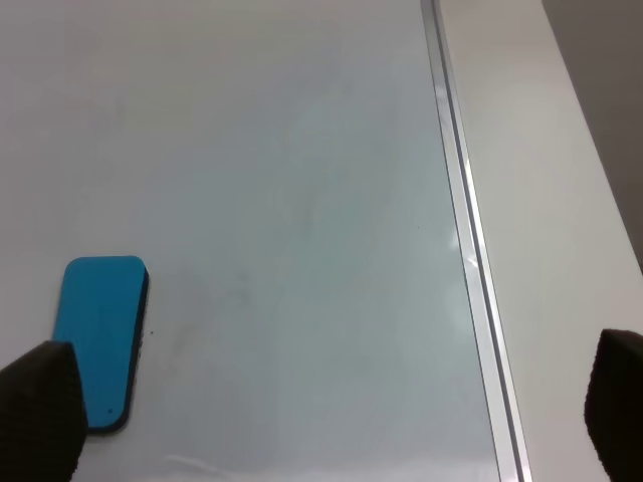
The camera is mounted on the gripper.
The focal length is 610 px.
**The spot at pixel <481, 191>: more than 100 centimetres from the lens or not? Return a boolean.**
false

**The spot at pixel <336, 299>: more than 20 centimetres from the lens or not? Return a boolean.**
true

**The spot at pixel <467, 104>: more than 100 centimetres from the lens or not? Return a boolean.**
false

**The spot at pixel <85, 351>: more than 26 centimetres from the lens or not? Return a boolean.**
true

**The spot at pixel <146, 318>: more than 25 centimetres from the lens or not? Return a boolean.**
true

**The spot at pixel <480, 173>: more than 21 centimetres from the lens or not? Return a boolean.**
true

